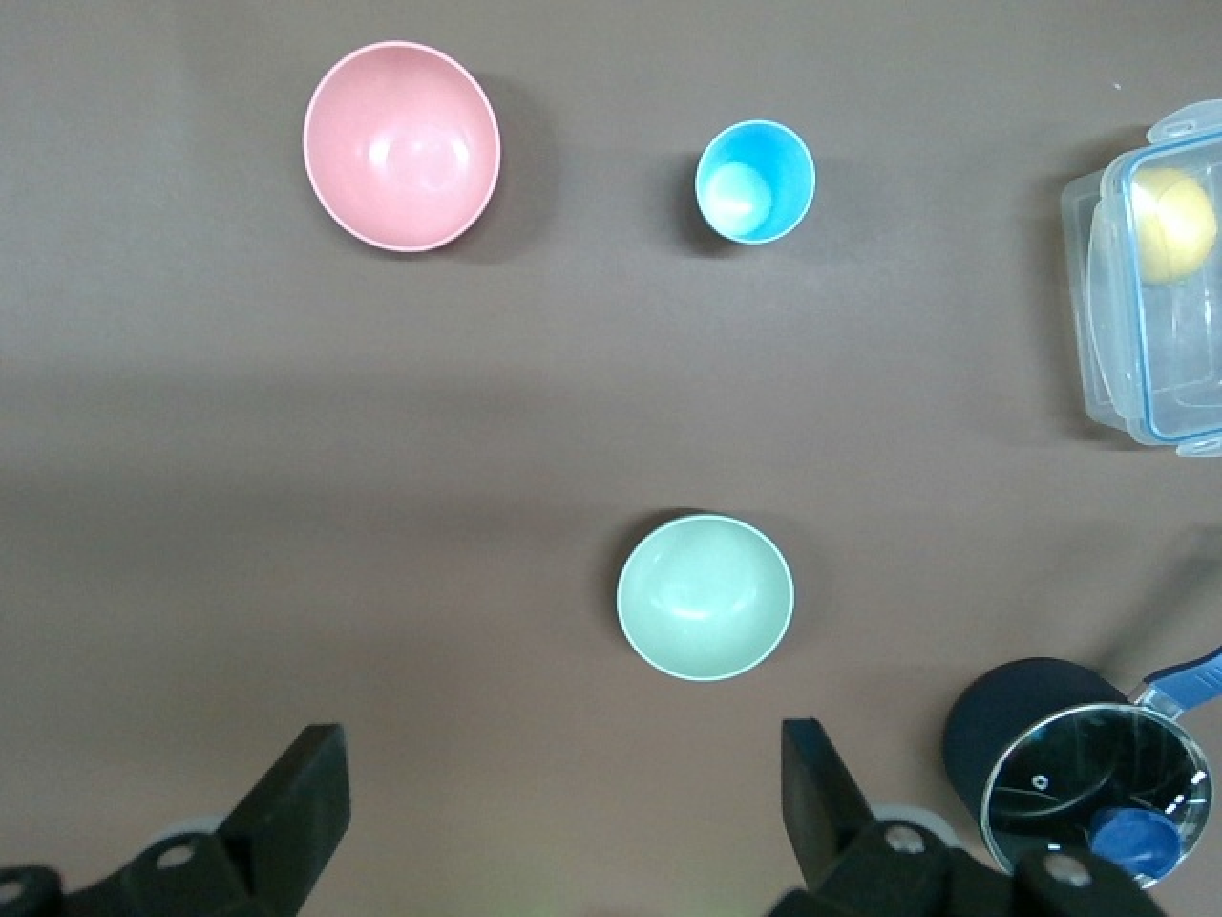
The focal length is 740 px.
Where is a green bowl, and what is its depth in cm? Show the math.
Location: (707, 583)
Endpoints: (617, 597), (793, 597)
Size in pixels = 793 - 617 = 176 px
Physical size ≈ 14.0 cm
Distance = focal length · physical size / size in pixels = 740 · 14.0 / 176 = 58.9 cm
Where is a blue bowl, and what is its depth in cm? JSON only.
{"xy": [757, 167], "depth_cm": 53.7}
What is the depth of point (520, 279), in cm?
56.6
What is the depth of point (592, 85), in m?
0.536
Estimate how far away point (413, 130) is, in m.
0.532
